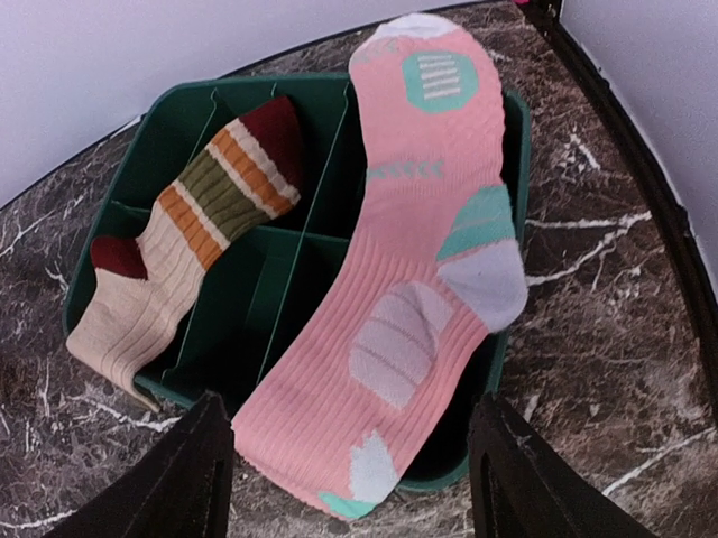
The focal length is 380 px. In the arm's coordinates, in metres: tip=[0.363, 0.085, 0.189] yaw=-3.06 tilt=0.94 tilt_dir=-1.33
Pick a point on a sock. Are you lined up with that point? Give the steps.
Sock: at (340, 417)
Going straight down, the gripper lands at: (398, 399)
Gap right in the picture ≈ -0.027 m
Gap up in the picture ≈ -0.009 m
Picture right, in the arm's axes = (cos(yaw), sin(yaw)) = (cos(-3.06), sin(-3.06)) = (-0.997, -0.082)
Picture up, in the arm's axes = (-sin(yaw), cos(yaw)) = (0.082, -0.997)
Move = gap right × picture right + gap up × picture up = -0.027 × (-0.997, -0.082) + (-0.009) × (0.082, -0.997) = (0.026, 0.011) m
New position = tip + move = (0.363, 0.085) + (0.026, 0.011) = (0.389, 0.096) m
Length of the move = √(0.026² + 0.011²) = 0.028 m
Lined up (within 0.02 m)? 0.028 ≥ 0.02, so no
